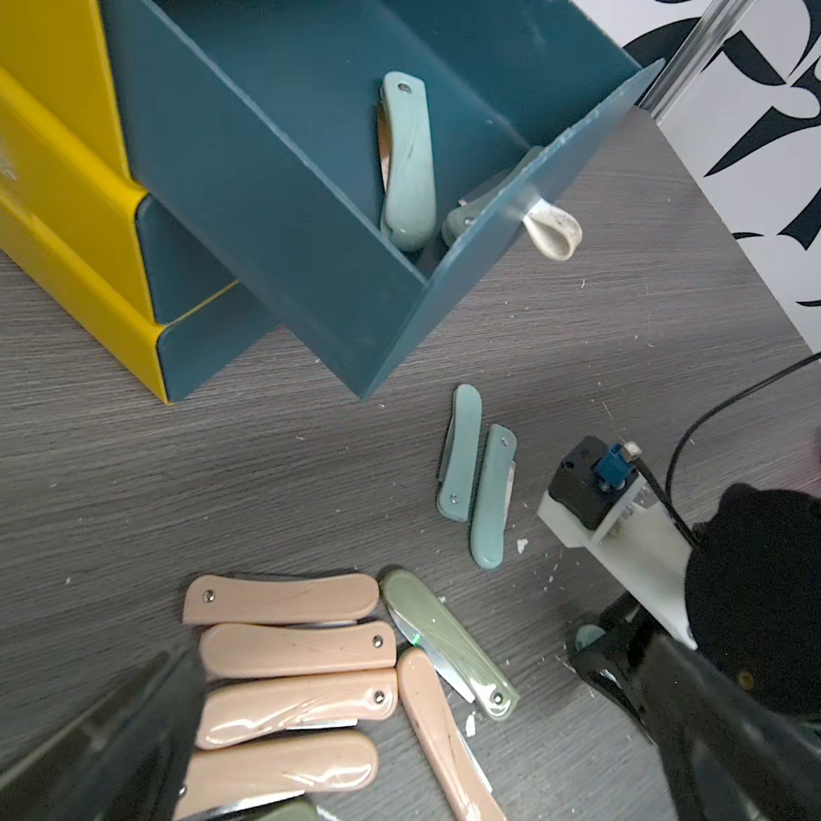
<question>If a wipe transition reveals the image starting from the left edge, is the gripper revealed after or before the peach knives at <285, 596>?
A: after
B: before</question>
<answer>A: after</answer>
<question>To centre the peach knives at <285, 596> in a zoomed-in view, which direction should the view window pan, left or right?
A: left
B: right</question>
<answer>A: left</answer>
